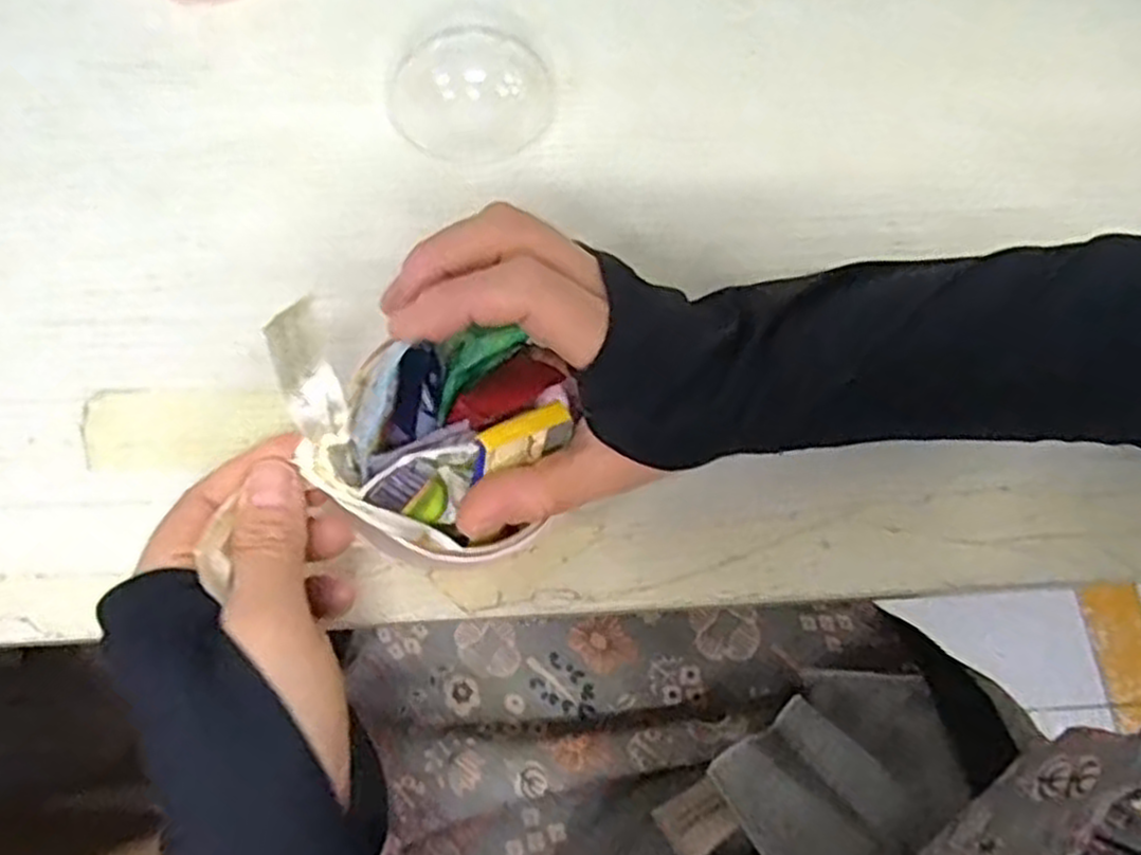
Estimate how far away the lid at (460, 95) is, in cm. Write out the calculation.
Endpoints: (386, 95), (554, 95)
True span ≈ 7.8 cm
Apparent span = 554 - 386 = 168 px
Focal length ≈ 830 px
Distance from the camera = focal length · true span / apparent span = 830 · 7.8 / 168 = 38.5 cm
